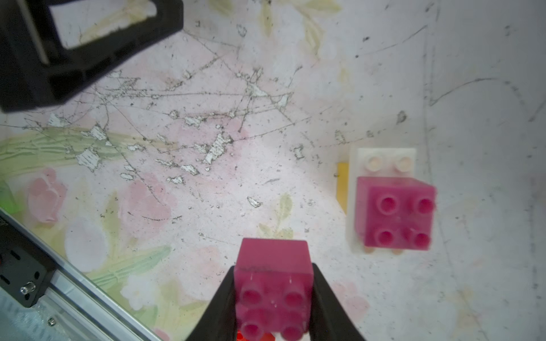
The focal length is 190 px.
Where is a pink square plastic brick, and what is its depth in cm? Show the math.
Location: (273, 268)
Edges: (235, 289), (312, 289)
Apparent size = 312 - 235 = 77 px
Physical size: about 3.1 cm
Distance = focal length * physical size / apparent size = 190 * 3.1 / 77 = 7.6 cm
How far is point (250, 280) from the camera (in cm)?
7.5
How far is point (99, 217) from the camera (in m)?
0.22
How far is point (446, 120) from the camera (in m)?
0.15
